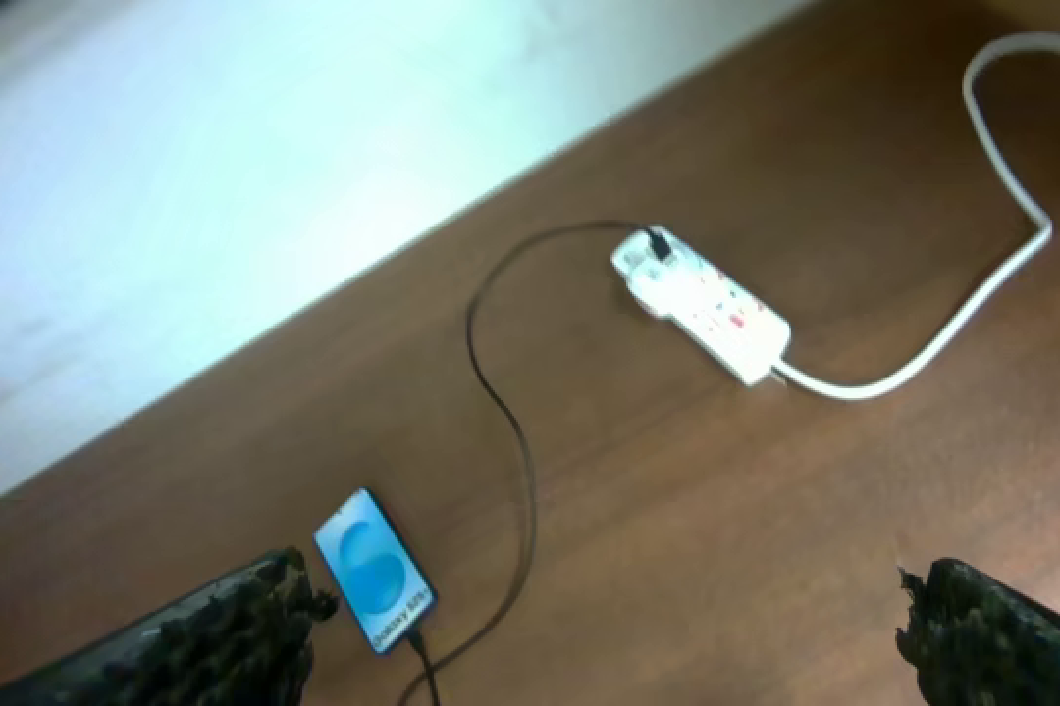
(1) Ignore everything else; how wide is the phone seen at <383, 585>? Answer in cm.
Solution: 7.4 cm.
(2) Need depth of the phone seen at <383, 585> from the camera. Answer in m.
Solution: 0.597 m.
